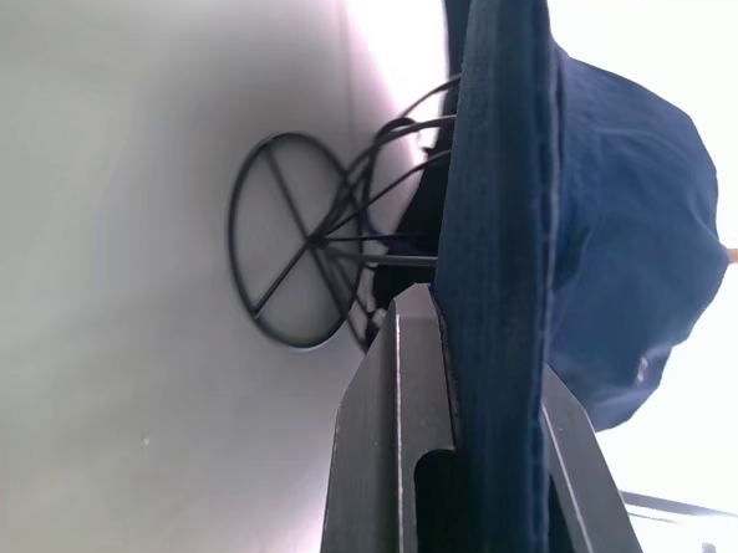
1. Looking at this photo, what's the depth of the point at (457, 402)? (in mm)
66 millimeters
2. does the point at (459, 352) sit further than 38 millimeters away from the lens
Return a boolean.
True
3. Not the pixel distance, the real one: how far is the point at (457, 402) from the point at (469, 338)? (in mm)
9 millimeters
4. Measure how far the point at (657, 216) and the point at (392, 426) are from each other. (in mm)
123 millimeters
